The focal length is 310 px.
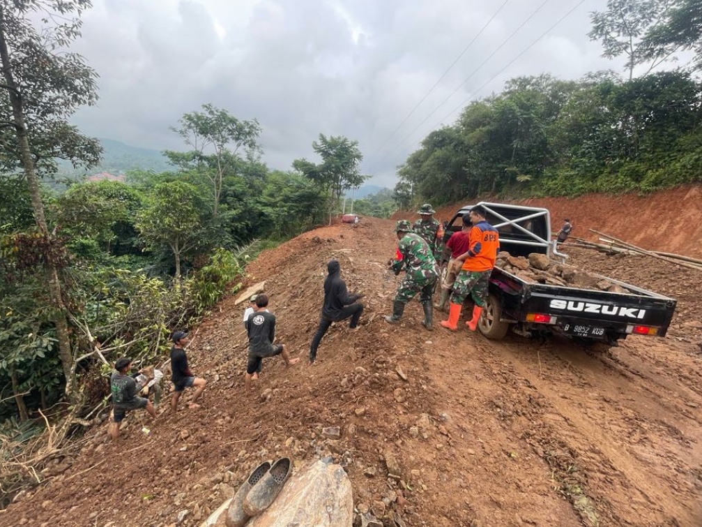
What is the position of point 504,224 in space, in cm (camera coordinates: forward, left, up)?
(551, -269, 69)

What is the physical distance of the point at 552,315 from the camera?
3.59 meters

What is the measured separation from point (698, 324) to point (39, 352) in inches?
481

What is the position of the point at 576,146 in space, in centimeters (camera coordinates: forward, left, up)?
(1650, -1180, 615)

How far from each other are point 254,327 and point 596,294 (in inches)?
162

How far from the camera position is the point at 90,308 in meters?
7.41

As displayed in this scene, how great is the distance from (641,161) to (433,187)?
18399 mm

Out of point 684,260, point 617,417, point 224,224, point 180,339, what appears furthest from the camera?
point 224,224

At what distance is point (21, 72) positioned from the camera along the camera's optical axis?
5598 millimetres

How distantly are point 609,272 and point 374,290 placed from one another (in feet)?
26.2

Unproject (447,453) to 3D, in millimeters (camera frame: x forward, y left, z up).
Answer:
(2540, -780, -1546)

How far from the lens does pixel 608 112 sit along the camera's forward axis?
47.9 ft

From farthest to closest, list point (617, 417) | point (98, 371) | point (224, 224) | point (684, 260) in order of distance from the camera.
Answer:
point (224, 224), point (684, 260), point (98, 371), point (617, 417)

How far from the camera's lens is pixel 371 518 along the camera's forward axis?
2.04 meters

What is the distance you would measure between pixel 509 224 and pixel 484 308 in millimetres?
1958

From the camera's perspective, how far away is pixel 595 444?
2770 mm

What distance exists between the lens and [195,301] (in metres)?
9.10

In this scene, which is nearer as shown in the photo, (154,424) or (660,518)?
(660,518)

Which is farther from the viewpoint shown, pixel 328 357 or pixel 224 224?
pixel 224 224

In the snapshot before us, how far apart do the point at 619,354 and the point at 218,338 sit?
7489 millimetres

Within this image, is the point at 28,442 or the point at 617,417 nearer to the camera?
the point at 617,417

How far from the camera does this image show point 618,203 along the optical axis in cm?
1317

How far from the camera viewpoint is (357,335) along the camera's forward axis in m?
4.37
